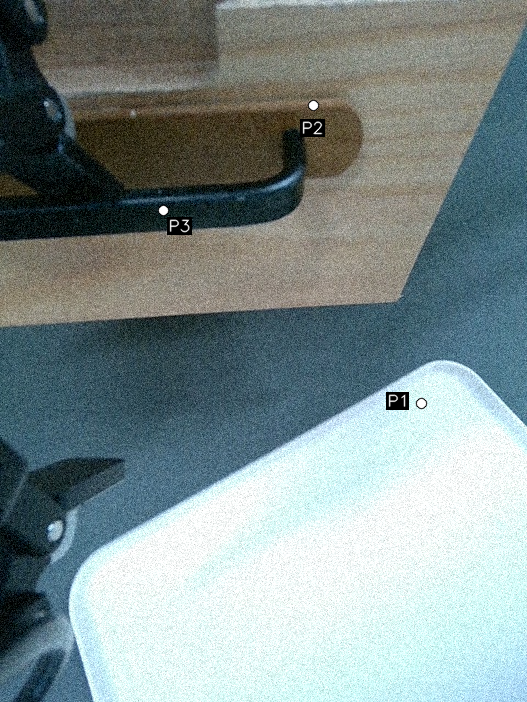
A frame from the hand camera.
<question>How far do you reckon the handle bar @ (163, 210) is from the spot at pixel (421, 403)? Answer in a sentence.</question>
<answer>That's roughly 31.3 cm.</answer>
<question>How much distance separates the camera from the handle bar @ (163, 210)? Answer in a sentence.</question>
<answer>That's 13.1 cm.</answer>
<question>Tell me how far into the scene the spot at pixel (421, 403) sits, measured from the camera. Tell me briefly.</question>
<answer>37.7 cm.</answer>
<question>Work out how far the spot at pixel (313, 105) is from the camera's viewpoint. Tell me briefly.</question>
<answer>Around 14.2 cm.</answer>
